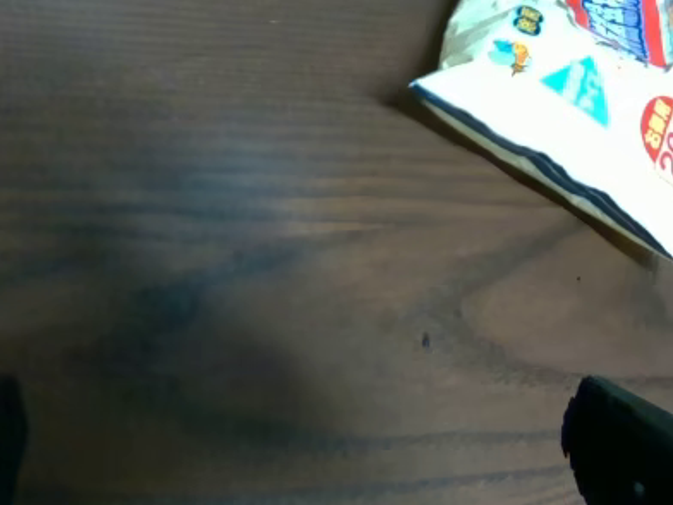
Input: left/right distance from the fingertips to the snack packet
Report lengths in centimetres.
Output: 11.7 centimeters right
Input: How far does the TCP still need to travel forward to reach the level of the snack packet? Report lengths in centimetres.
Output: 13.5 centimeters
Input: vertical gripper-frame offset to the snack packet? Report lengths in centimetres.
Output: 0.8 centimeters up
